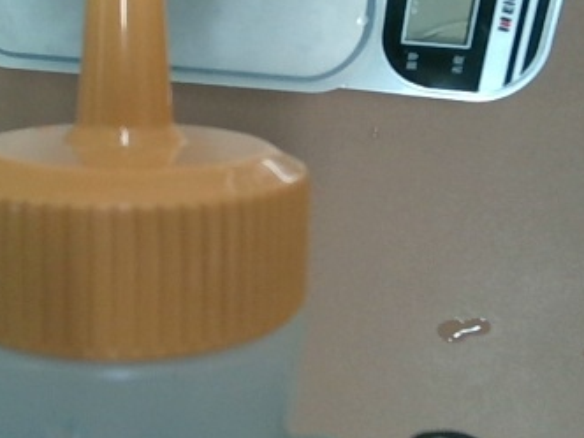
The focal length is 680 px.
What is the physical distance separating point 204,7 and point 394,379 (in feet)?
0.633

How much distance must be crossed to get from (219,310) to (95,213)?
1.8 centimetres

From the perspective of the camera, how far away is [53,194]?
2.68 inches

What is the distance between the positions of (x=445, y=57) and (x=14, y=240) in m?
0.185

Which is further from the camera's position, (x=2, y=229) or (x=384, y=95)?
(x=384, y=95)

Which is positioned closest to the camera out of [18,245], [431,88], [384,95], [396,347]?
[18,245]

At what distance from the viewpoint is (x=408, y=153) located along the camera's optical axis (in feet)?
0.877

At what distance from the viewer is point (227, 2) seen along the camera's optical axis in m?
0.207

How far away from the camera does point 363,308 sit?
0.306m

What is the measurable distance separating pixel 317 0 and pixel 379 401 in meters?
0.198

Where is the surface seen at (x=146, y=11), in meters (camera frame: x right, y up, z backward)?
(-0.019, 0.027, -0.086)

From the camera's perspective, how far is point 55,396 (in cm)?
7.2

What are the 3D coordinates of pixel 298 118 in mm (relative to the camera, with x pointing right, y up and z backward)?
(2, 39, -264)

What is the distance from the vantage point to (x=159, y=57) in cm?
8.8

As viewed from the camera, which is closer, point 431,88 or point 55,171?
point 55,171

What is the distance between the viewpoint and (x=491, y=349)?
0.309 m

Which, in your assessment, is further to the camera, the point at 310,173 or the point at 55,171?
the point at 310,173

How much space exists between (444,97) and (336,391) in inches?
6.22

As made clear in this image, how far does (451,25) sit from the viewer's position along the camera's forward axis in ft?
0.725

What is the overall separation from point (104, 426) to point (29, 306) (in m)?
0.016

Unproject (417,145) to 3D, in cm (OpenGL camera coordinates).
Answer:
(4.7, 2.8, -26.5)

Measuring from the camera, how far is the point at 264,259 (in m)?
0.234

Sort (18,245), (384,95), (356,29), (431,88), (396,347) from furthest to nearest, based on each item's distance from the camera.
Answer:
(396,347) → (384,95) → (431,88) → (356,29) → (18,245)
